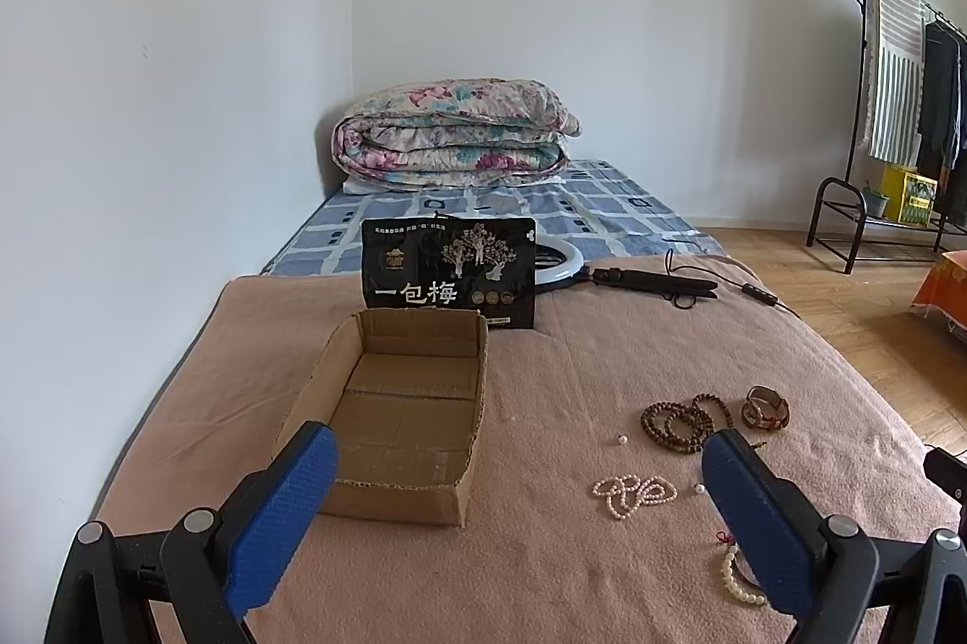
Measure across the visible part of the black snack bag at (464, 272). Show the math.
Real size ≈ 23.6 cm
Edges: (361, 271), (534, 273)
Size in the image = sqrt((534 - 361)^2 + (273 - 271)^2) = 173 px
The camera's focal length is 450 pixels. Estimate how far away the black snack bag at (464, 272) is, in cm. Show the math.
Distance from the camera = focal length * real size / size in the image = 450 * 23.6 / 173 = 61.4 cm
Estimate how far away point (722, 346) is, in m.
0.58
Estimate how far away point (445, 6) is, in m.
1.45
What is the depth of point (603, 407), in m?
0.48
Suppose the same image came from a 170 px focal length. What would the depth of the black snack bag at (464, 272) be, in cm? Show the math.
Distance from the camera = focal length * real size / size in the image = 170 * 23.6 / 173 = 23.2 cm
